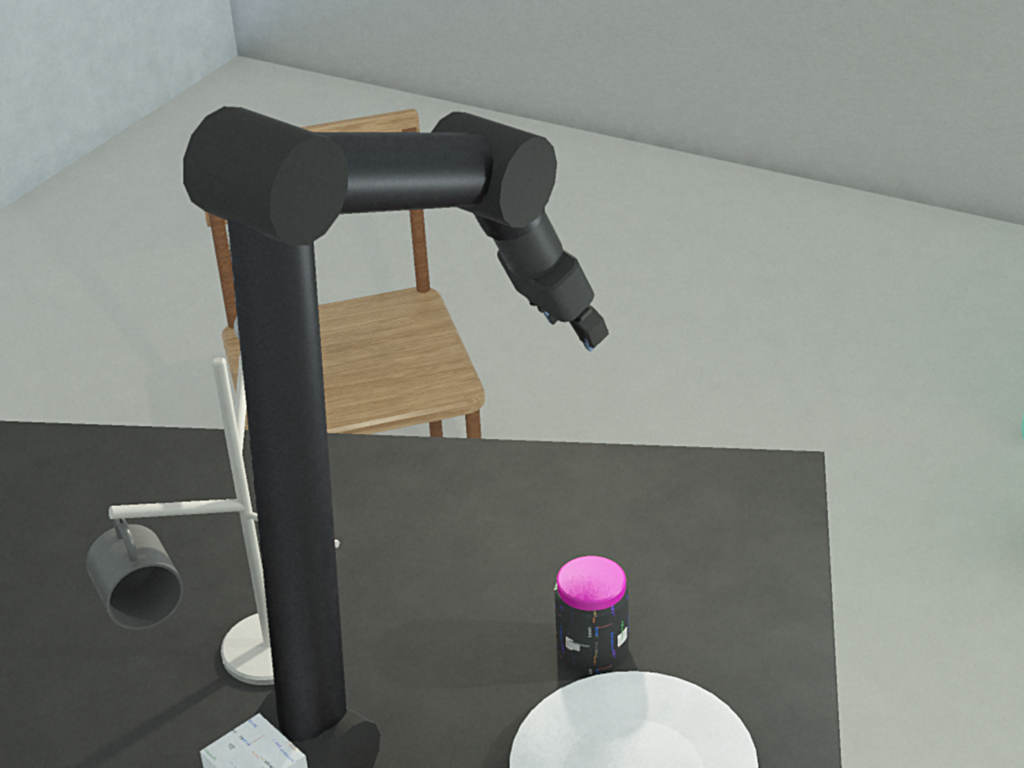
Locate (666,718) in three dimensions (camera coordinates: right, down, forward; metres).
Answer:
(0.169, 0.367, 1.823)

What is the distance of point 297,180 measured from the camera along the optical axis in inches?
51.84

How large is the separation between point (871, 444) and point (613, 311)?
30.32 inches

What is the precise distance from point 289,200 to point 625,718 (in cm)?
78.4

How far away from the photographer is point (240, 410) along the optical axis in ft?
5.884

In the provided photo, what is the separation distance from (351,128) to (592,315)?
1434 millimetres

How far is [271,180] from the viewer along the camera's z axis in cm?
129.7

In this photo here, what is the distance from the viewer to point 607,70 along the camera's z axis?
15.395 feet

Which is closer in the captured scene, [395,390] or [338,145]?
[338,145]

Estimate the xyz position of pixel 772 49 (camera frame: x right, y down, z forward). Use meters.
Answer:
(0.689, -0.884, 4.397)

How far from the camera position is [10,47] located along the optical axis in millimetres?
4490

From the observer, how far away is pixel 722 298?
4.095m

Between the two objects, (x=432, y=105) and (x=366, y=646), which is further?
(x=432, y=105)

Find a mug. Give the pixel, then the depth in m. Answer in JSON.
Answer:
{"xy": [142, 586], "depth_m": 1.834}

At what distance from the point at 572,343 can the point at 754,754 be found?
7.433 feet

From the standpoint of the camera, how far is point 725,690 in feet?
6.107

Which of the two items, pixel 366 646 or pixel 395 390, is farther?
pixel 395 390

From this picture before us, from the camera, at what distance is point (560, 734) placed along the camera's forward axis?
180.7 centimetres
